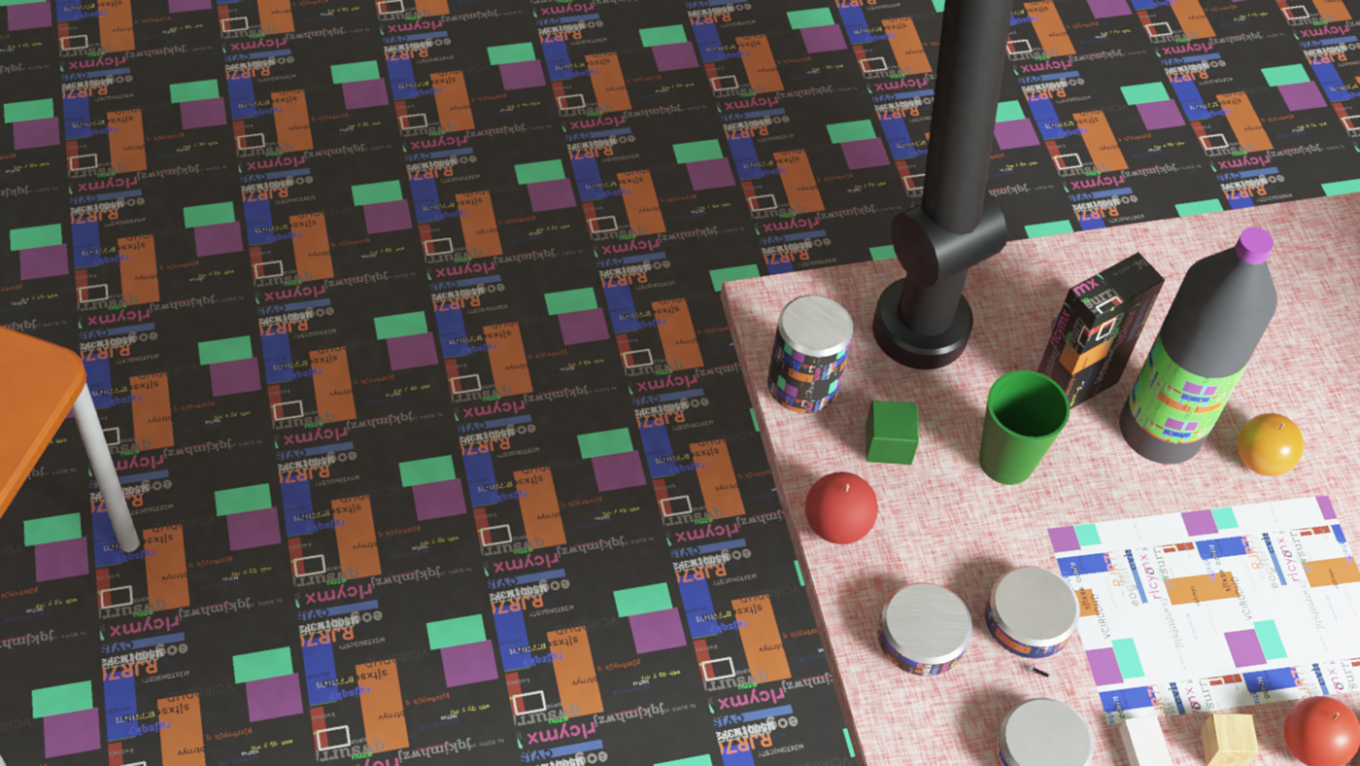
Compute the depth of the bottle located at (x=1201, y=351) in camera coordinates.
approximately 1.81 m
Say whether the spot at pixel (x=1273, y=641) sits closer to the lens than the spot at pixel (x=408, y=96) does.
yes
Need to know the nearer one: the can located at (x=924, y=629) or the spot at pixel (x=790, y=560).
the can located at (x=924, y=629)
How far away from the viewer does the spot at pixel (x=1105, y=595) sit?
approximately 1.87 m
Find the distance between the bottle located at (x=1201, y=351) and the spot at pixel (x=1273, y=641).
approximately 0.29 m
Where along the depth axis is the spot at pixel (x=301, y=484), counting from the camera?
approximately 2.95 m
Check which of the spot at pixel (x=1067, y=436) and the spot at pixel (x=330, y=137) is farther from the camera.
the spot at pixel (x=330, y=137)
